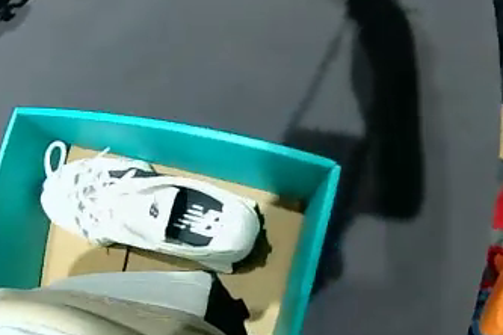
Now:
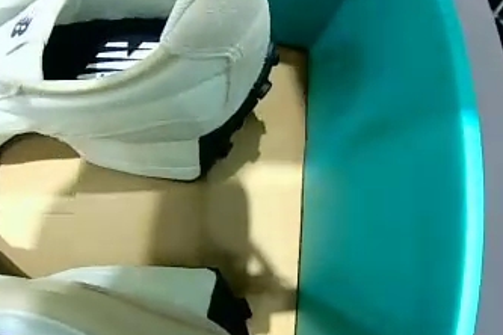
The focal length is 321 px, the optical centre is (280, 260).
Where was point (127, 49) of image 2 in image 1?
[202, 211]
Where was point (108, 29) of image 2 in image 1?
[194, 195]
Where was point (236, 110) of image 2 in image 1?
[246, 256]
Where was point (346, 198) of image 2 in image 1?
[288, 302]
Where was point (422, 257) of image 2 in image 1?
out of view
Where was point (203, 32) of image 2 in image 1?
[221, 249]
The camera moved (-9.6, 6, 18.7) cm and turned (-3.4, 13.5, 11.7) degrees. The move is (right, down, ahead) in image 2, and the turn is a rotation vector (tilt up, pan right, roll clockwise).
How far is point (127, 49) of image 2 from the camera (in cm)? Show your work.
In image 1: (202, 211)
Lens distortion: too large to triangulate
Depth ~ 12.2 cm
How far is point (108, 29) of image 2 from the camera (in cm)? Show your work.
In image 1: (194, 195)
Lens distortion: too large to triangulate
Depth ~ 11.7 cm
